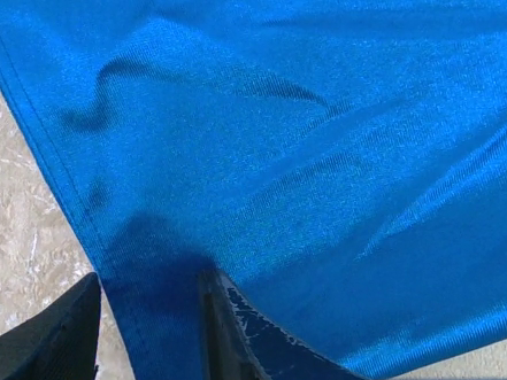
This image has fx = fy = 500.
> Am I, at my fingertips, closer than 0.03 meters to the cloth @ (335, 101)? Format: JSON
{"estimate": false}
